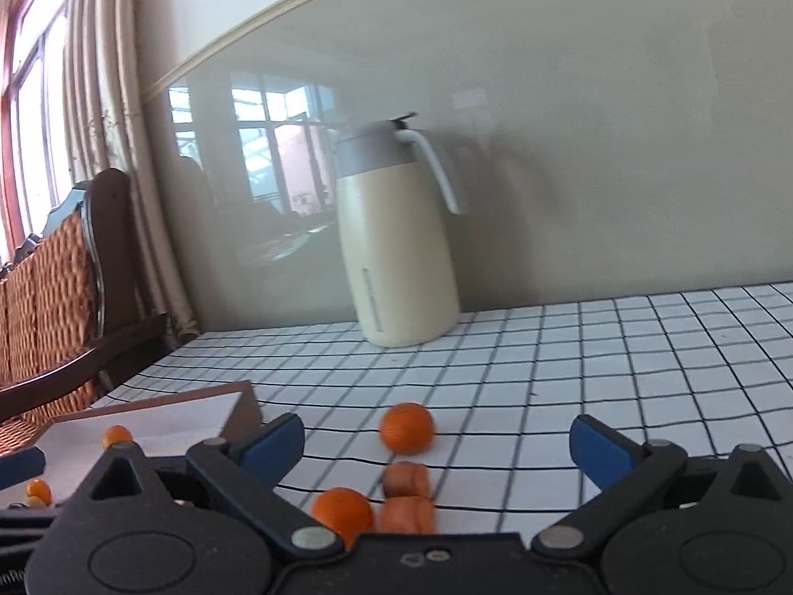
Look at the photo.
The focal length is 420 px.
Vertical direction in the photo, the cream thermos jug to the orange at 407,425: down.
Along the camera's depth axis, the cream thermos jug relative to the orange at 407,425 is farther.
